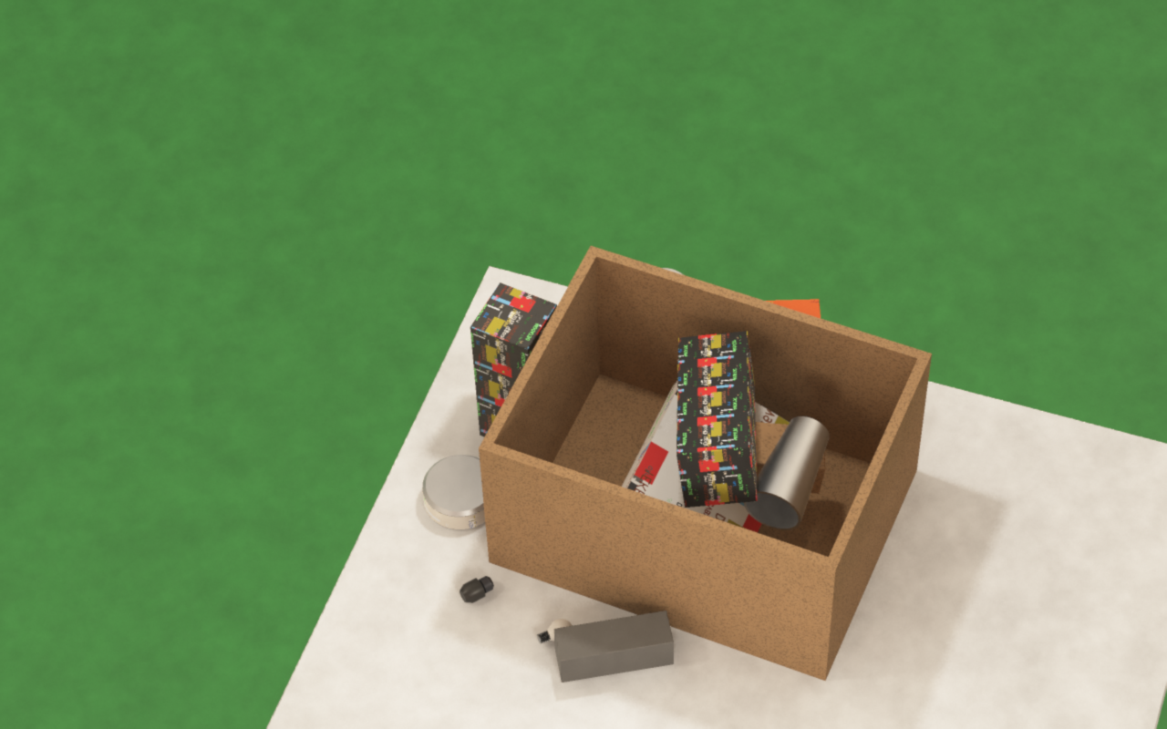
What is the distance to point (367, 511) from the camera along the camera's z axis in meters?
4.163

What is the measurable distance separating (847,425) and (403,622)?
54.6 cm

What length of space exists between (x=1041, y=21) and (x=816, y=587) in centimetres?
214.6

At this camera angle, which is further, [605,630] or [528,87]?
[528,87]

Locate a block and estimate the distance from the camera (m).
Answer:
(614,646), 2.960 m

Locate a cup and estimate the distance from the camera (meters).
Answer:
(790, 475), 2.936 meters

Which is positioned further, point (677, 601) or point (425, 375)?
point (425, 375)

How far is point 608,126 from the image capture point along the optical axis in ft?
15.180

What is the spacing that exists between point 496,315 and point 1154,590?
2.581 feet

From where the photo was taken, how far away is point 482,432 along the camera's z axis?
3182 mm

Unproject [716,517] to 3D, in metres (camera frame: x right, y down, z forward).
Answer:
(0.145, 0.167, 3.025)

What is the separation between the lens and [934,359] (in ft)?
14.152

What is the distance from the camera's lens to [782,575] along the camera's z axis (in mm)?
2855

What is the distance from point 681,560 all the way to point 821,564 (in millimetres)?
174

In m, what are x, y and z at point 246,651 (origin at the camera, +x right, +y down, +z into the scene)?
(-0.491, 0.419, 4.018)

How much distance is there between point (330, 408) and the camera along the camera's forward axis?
4282 mm

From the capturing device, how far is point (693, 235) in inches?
176.29

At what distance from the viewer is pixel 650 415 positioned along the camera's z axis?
319.9cm

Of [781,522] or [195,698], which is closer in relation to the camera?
[781,522]
